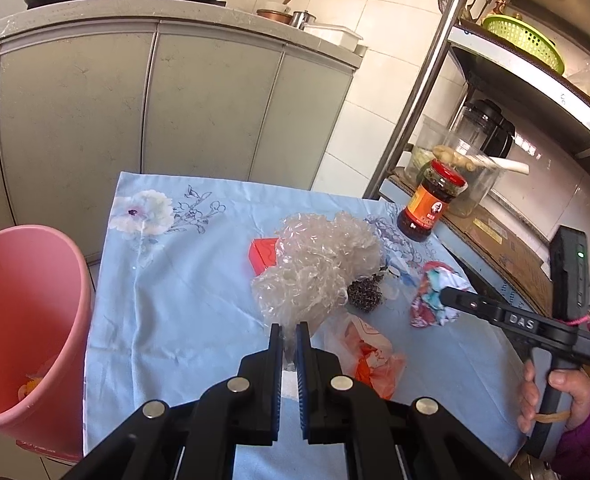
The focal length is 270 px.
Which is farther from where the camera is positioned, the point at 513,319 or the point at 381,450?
the point at 513,319

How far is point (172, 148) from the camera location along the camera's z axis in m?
0.687

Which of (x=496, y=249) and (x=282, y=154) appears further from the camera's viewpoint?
(x=282, y=154)

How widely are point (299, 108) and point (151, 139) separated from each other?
525 millimetres

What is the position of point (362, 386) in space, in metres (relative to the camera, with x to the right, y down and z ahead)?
(0.021, 0.044, 0.073)

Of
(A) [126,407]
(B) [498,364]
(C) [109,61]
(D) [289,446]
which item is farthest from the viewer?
(C) [109,61]

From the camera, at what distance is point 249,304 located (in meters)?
0.240

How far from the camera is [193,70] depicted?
577mm

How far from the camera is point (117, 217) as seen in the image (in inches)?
10.16

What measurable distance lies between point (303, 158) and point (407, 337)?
948 mm

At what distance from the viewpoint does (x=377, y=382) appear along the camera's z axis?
182mm

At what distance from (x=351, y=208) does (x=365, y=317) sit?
8.22 inches

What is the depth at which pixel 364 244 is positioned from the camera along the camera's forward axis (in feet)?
0.509

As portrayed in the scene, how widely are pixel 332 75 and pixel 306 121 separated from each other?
0.682ft

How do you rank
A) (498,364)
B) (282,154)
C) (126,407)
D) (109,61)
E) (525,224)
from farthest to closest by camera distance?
(282,154) → (525,224) → (109,61) → (498,364) → (126,407)

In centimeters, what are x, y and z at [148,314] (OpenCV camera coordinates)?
(-11.8, 5.8, 19.2)

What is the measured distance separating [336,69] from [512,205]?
775mm

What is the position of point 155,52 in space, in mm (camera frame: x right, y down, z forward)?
(-322, -453, 474)

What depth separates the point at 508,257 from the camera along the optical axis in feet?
1.512

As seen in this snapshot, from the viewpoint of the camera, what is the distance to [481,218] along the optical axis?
2.044 feet

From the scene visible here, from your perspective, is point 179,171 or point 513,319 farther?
point 179,171

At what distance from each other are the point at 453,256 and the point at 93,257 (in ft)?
3.198

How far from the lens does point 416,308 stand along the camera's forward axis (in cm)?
25.5
